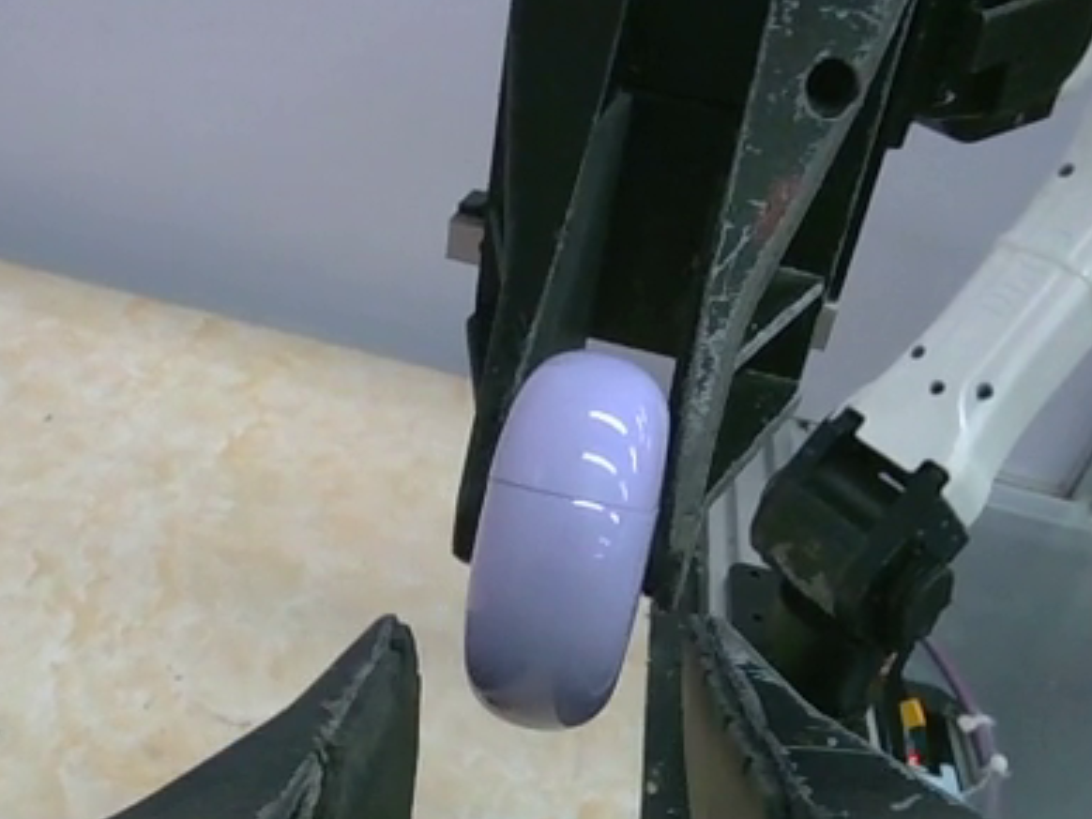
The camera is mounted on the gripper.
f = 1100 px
Is the lilac charging case at (567, 527)'s width bigger than 0.04 m? (Y/N)
N
What's the physical length of the lilac charging case at (567, 527)?
approx. 0.045 m
Tell me how far into the scene the lilac charging case at (567, 527) sits, measured from the camera.
approx. 0.122 m
